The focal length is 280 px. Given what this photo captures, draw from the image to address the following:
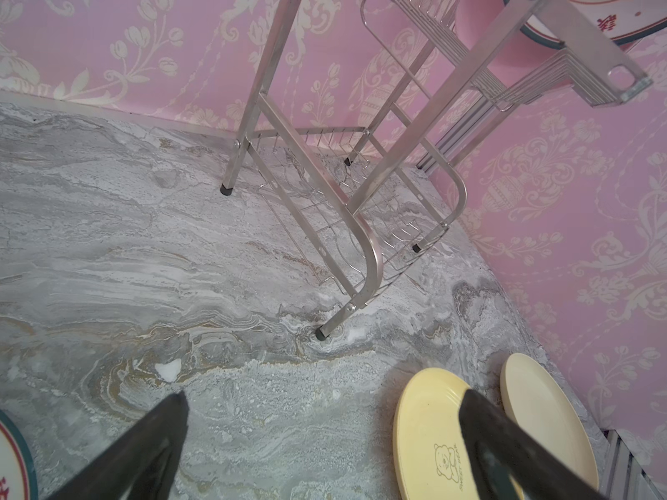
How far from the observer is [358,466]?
0.30 metres

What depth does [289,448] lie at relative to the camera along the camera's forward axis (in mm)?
271

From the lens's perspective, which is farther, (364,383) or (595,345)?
(595,345)

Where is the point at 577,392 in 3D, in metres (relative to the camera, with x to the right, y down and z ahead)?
(0.562, 0.308, 0.674)

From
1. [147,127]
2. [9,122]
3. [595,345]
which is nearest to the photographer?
[9,122]

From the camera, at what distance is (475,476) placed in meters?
0.09

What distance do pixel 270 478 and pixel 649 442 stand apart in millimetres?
797

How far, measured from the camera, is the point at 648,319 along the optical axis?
1.911 ft

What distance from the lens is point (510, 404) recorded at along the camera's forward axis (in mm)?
454

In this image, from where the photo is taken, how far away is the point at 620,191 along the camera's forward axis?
23.42 inches

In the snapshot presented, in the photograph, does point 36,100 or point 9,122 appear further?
point 36,100

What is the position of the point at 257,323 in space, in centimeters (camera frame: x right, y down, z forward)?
(-8.8, 7.8, 31.9)

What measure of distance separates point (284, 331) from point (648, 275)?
721mm

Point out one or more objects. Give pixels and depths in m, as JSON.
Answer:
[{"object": "steel rack", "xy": [359, 217], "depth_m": 0.263}]

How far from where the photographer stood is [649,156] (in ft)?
1.84

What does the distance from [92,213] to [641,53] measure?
3.093 feet

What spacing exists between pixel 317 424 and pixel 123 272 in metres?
0.24

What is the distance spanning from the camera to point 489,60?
0.569 ft
